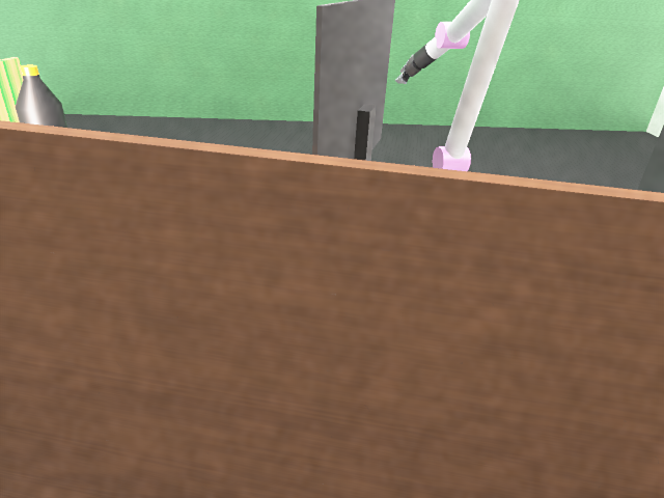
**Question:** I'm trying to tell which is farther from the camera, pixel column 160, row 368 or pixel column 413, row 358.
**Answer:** pixel column 160, row 368

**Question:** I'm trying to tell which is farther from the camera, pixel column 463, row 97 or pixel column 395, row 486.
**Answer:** pixel column 463, row 97

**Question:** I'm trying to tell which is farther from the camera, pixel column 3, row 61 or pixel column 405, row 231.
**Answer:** pixel column 3, row 61

